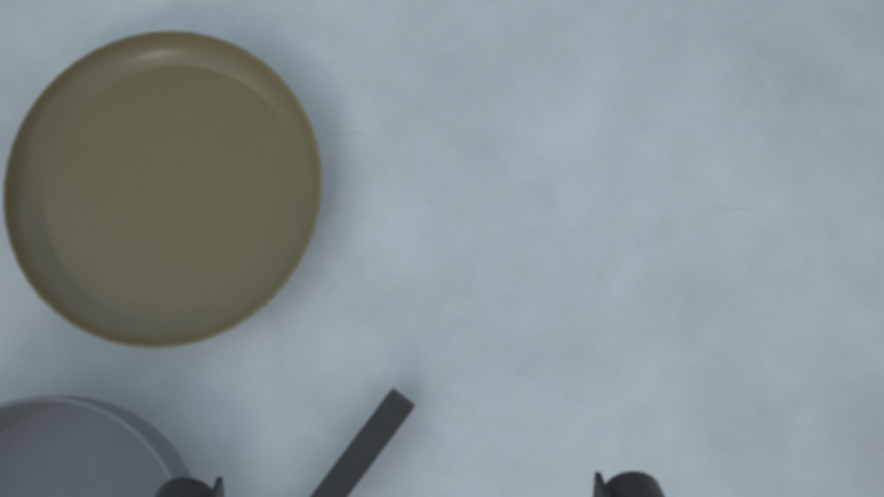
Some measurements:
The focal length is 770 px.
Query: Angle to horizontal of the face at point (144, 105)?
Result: 0°
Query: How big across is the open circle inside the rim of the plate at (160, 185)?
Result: 5.6 in
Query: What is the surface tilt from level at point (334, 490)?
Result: 0°
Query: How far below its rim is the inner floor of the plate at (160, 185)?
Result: 0.5 in
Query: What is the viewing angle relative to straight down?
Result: 6°
